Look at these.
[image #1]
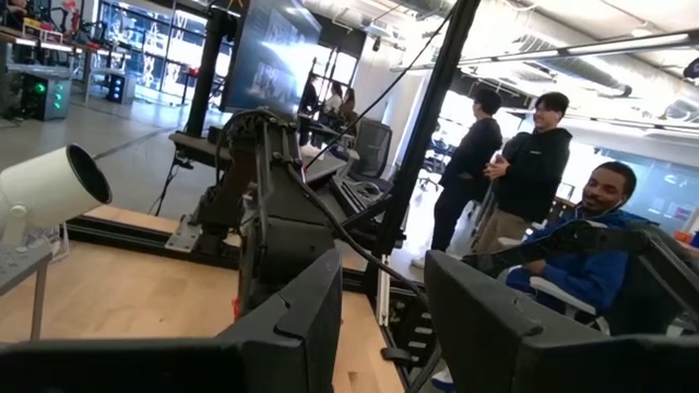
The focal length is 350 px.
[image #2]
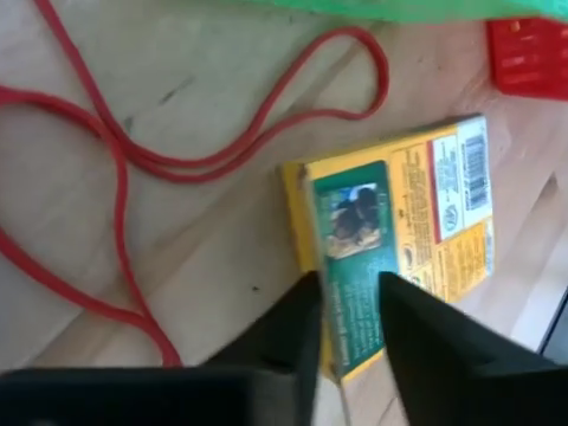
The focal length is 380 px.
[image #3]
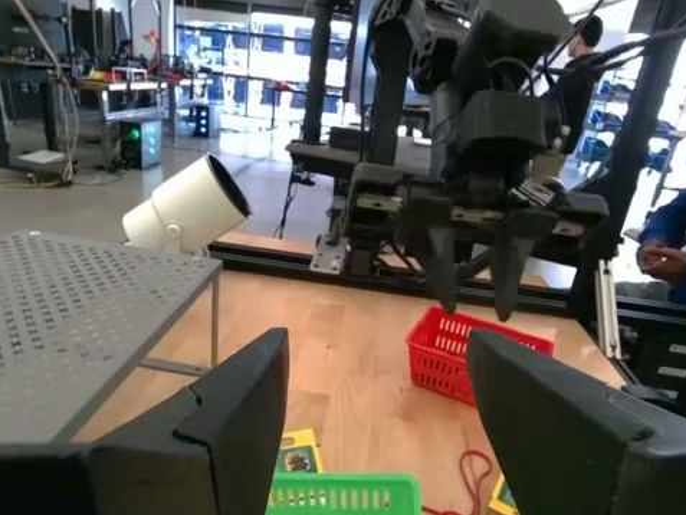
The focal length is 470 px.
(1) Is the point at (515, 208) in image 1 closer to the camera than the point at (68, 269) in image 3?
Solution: No.
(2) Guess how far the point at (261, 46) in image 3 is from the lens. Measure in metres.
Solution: About 4.29 metres.
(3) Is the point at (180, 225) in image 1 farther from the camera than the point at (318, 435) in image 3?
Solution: Yes.
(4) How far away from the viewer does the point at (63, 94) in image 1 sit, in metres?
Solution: About 4.10 metres.
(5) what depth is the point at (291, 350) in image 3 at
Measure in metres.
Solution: About 0.57 metres.
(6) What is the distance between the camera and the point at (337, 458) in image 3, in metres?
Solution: About 0.42 metres.
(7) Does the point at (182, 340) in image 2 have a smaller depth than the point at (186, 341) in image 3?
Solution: Yes.
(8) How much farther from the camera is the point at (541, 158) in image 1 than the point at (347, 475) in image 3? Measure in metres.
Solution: 2.22 metres.
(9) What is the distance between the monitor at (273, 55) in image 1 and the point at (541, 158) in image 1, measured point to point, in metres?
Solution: About 2.11 metres.
